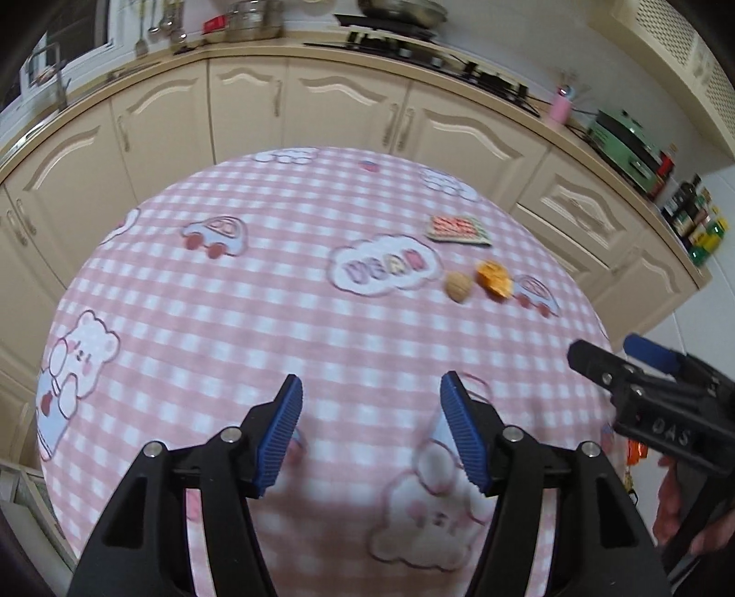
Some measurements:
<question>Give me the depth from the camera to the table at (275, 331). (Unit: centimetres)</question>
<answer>18</answer>
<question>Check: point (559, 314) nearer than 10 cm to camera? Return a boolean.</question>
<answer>False</answer>
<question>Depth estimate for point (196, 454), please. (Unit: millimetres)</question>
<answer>68</answer>
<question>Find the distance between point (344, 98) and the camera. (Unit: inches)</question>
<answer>26</answer>
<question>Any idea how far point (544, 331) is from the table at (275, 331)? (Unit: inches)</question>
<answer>9</answer>
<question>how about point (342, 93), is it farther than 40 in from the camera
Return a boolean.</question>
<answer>False</answer>
